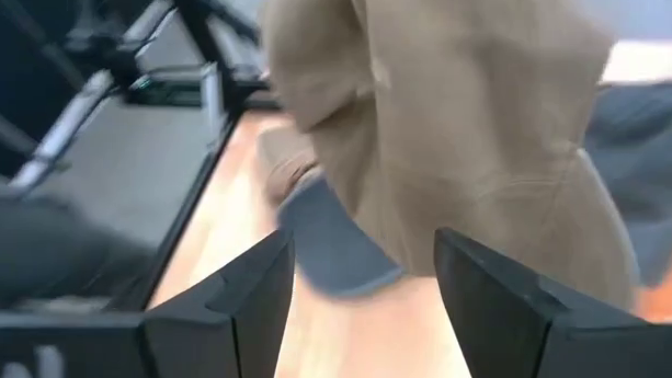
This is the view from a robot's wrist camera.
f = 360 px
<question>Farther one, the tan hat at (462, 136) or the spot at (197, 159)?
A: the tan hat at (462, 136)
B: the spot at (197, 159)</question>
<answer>B</answer>
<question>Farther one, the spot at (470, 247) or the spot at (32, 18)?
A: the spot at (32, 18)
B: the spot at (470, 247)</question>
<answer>A</answer>
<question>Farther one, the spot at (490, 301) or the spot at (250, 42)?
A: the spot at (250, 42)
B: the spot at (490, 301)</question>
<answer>A</answer>
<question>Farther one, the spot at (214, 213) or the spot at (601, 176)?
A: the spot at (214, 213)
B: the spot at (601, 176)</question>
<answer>A</answer>
